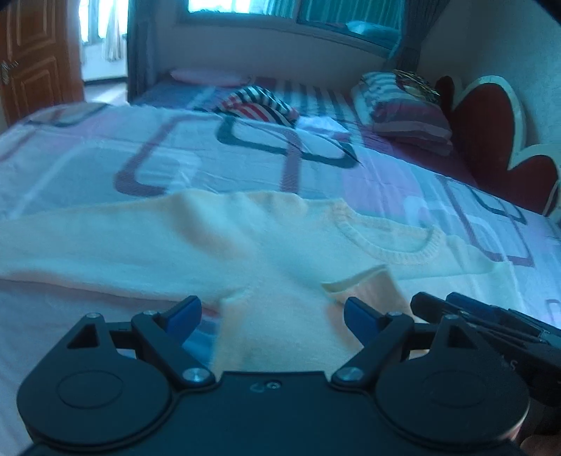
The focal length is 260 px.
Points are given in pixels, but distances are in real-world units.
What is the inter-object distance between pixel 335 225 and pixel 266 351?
0.18 meters

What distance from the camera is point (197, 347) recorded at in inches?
7.52

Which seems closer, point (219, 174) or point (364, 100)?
point (219, 174)

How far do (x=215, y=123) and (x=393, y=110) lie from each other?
1100 millimetres

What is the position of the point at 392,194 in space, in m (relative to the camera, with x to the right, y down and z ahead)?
(0.189, -0.070, 0.386)

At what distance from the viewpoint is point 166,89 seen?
1261mm

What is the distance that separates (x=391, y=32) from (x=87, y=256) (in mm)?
2424

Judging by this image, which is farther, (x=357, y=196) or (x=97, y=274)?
(x=357, y=196)

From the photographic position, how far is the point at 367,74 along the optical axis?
141.7 centimetres

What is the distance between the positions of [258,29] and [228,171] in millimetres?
1689

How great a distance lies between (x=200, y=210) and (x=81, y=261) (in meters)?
0.14

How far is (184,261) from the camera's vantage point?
24.5 cm

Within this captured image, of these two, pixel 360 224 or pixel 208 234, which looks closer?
pixel 208 234

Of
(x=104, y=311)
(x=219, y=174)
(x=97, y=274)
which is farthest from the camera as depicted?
(x=219, y=174)

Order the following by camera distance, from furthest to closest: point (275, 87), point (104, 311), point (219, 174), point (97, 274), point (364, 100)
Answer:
point (275, 87), point (364, 100), point (219, 174), point (97, 274), point (104, 311)

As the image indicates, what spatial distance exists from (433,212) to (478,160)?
1166 millimetres

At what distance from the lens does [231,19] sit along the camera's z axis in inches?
51.97

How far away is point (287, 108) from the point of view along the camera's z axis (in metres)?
0.88

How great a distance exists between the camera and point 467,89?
109.6 cm

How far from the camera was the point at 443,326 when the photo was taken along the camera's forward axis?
81 millimetres

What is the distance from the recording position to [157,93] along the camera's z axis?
121.1 centimetres

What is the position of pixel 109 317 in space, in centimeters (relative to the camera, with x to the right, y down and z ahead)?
(-14.5, 7.0, 18.9)

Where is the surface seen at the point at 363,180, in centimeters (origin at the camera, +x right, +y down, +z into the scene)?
(14.3, -9.3, 39.6)
